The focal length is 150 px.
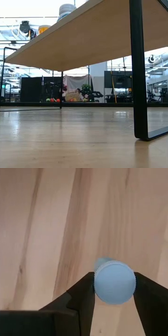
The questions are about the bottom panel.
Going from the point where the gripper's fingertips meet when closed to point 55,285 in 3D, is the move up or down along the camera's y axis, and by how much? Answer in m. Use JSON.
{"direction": "down", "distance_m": 0.024}

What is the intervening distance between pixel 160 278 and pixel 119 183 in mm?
150

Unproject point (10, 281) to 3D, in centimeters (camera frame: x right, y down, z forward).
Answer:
(-9.3, 3.7, 20.0)

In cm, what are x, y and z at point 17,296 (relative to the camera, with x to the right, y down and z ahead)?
(-8.4, 5.6, 20.1)

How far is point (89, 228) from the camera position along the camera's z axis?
0.206m

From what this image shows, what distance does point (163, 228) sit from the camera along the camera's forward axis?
0.211m

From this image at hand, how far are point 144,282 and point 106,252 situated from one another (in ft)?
0.411

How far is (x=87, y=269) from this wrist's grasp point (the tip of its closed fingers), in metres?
0.099

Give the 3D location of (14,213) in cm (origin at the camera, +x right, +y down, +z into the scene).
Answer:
(-8.8, -4.8, 20.1)

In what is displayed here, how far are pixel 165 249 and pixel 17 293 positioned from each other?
21.2 centimetres

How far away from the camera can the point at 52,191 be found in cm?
20.3

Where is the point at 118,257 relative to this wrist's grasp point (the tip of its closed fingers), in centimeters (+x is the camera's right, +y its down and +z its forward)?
(2.8, -1.3, 10.0)

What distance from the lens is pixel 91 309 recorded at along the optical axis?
0.090 m

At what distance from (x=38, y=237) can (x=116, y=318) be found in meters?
0.152

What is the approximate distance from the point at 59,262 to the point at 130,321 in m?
0.130

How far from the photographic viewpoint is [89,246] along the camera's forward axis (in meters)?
0.206

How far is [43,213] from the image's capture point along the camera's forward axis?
203 mm

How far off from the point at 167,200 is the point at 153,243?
0.222ft

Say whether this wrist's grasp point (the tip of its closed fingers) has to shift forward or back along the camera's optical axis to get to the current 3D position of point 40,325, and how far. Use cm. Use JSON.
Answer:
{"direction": "back", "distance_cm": 7.1}

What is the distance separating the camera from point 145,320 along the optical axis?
7.7cm

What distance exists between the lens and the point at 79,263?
0.672ft

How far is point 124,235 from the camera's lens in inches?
8.19
